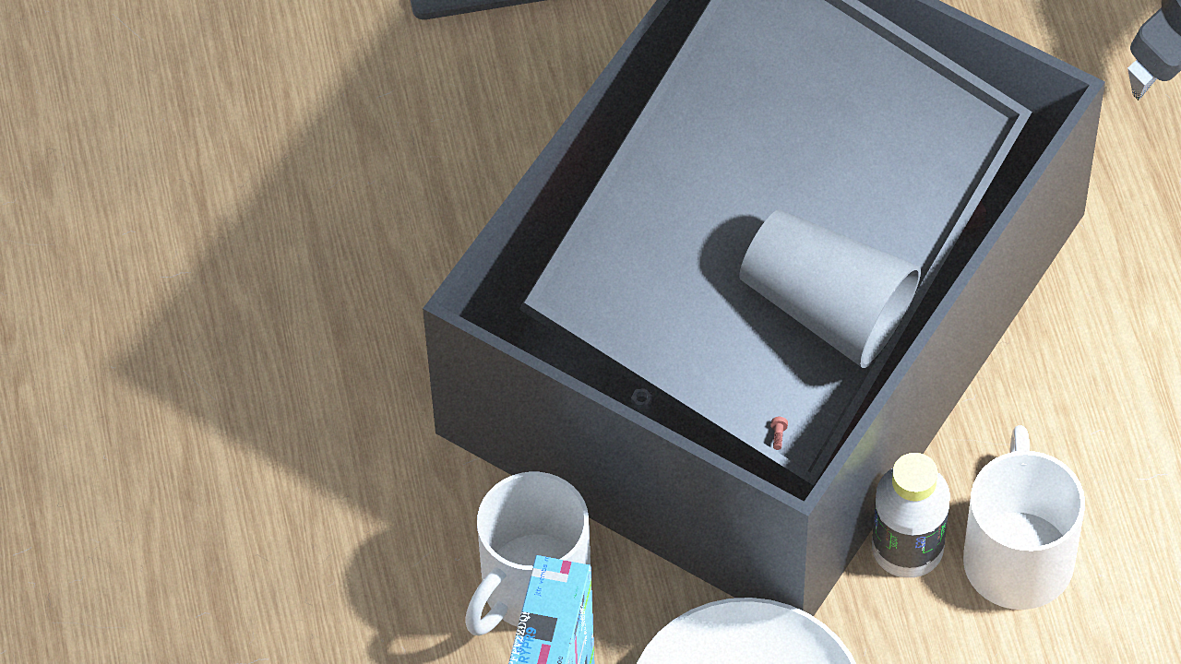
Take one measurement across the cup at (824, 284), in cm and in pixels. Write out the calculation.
Actual size: about 6.6 cm
Edges: (803, 323), (850, 238)
Apparent size = sqrt((850 - 803)^2 + (323 - 238)^2) = 97 px
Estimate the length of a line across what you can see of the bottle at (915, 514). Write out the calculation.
Actual size: about 4.8 cm
Edges: (875, 511), (946, 518)
Apparent size = sqrt((946 - 875)^2 + (518 - 511)^2) = 71 px
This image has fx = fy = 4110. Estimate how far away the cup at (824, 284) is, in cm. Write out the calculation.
Distance from the camera = focal length * actual size / apparent size = 4110 * 6.6 / 97 = 279.6 cm
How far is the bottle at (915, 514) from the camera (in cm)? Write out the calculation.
Distance from the camera = focal length * actual size / apparent size = 4110 * 4.8 / 71 = 277.9 cm
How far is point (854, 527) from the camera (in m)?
2.802
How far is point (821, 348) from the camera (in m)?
2.812
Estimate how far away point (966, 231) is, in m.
2.973
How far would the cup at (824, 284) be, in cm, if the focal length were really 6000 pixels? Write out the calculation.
Distance from the camera = focal length * actual size / apparent size = 6000 * 6.6 / 97 = 408.2 cm
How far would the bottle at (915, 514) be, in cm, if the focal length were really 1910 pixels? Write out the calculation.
Distance from the camera = focal length * actual size / apparent size = 1910 * 4.8 / 71 = 129.1 cm
